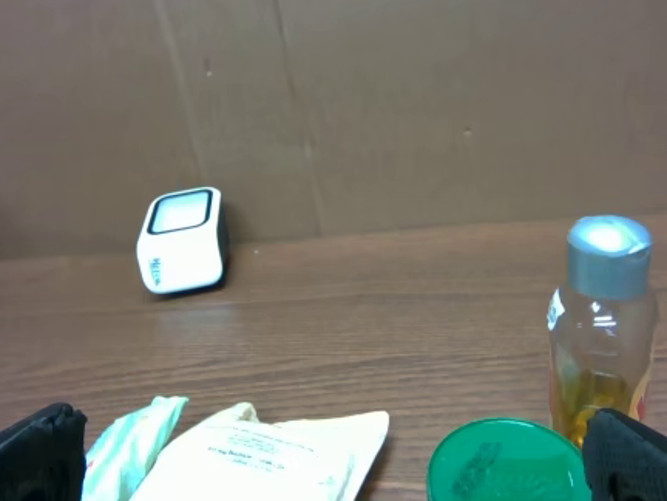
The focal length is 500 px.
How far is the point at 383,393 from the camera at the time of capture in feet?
1.223

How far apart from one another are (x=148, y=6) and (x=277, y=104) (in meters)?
0.180

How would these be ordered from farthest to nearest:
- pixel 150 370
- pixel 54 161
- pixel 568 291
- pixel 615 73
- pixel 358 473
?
pixel 54 161 → pixel 615 73 → pixel 150 370 → pixel 358 473 → pixel 568 291

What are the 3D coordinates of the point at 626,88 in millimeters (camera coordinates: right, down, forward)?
(308, -170, 516)

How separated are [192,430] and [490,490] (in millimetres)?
189

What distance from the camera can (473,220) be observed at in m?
0.614

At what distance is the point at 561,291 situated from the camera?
0.712 feet

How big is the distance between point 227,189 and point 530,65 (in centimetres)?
39.2

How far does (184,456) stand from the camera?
0.288 meters

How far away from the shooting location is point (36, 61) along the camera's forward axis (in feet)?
2.085

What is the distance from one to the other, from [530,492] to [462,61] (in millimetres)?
462

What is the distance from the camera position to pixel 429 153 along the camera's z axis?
588mm

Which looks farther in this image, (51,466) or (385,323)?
(385,323)

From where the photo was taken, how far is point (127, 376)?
0.449 m

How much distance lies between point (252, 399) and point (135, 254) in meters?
0.404

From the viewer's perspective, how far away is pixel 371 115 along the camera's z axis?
0.581 m

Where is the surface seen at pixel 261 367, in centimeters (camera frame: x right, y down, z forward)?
(-6.1, 9.9, 42.8)

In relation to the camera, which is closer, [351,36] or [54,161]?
[351,36]

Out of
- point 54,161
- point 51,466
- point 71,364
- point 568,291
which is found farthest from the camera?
point 54,161

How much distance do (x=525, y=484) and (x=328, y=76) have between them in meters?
0.485

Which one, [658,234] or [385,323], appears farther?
[658,234]

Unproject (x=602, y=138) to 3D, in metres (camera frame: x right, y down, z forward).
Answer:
(0.298, -0.124, 0.543)

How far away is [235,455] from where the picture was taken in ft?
0.942
